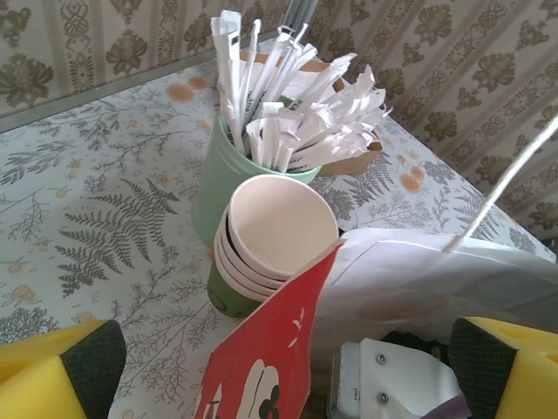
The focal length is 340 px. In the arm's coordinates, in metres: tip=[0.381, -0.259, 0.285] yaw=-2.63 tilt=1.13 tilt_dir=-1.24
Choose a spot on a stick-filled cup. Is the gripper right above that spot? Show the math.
Stick-filled cup: pixel (218, 179)
Where the gripper would land: below the picture
Error right in the picture ≈ -0.009 m
Error up in the picture ≈ 0.183 m
Picture right, in the arm's axes = (cos(yaw), sin(yaw)) = (cos(-2.63), sin(-2.63)) = (-0.872, -0.490)
Picture up, in the arm's axes = (-sin(yaw), cos(yaw)) = (0.490, -0.872)
Move = error right × picture right + error up × picture up = -0.009 × (-0.872, -0.490) + 0.183 × (0.490, -0.872) = (0.098, -0.155) m
New position = tip + move = (0.381, -0.259) + (0.098, -0.155) = (0.479, -0.414) m
Length of the move = √(0.098² + (-0.155)²) = 0.183 m
Lined up (within 0.02 m)? 0.183 ≥ 0.02, so no
